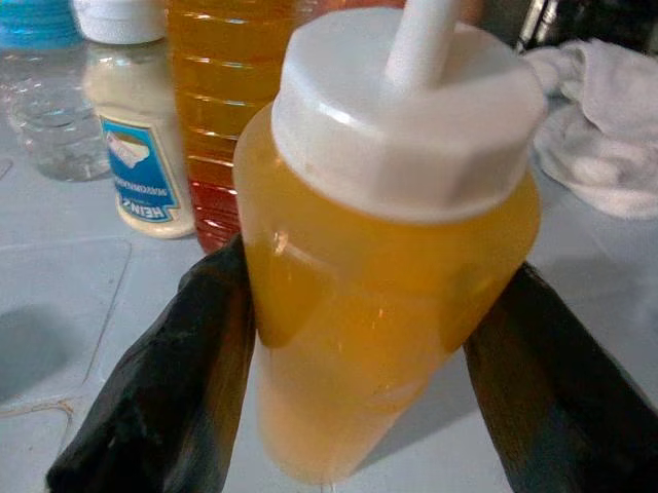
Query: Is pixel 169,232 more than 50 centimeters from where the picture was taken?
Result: No
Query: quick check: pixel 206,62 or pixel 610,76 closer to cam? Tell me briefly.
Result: Depth-wise, of pixel 206,62 and pixel 610,76, the nearer is pixel 206,62.
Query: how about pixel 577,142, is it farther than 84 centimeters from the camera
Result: No
